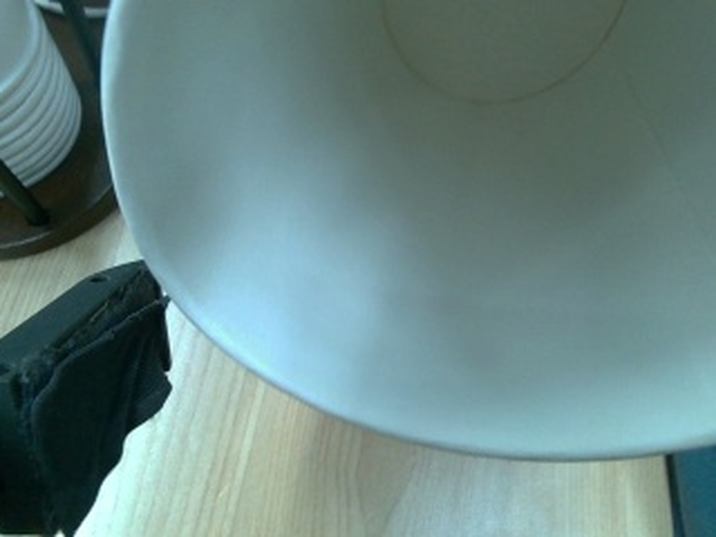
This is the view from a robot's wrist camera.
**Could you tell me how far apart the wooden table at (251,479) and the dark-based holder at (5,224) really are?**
0.131 m

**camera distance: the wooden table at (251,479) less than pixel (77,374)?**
no

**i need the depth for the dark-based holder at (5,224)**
0.178 m

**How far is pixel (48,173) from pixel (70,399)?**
0.157 m

